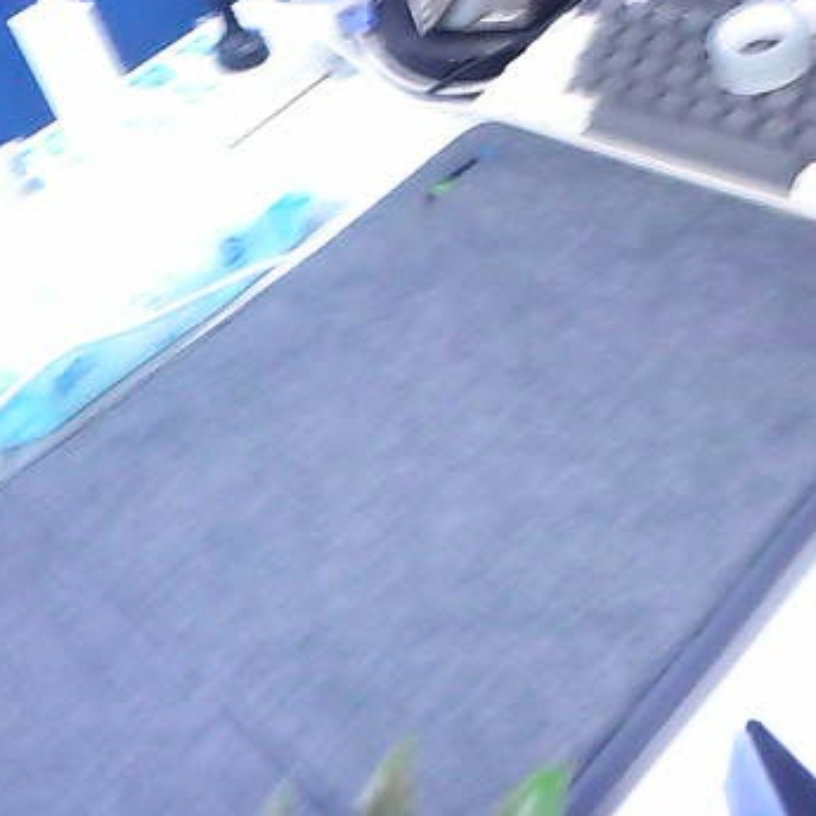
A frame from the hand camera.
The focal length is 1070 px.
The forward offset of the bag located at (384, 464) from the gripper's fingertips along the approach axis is 10.7 in.
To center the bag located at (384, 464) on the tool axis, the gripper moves 0.4 in left and 7.5 in down.
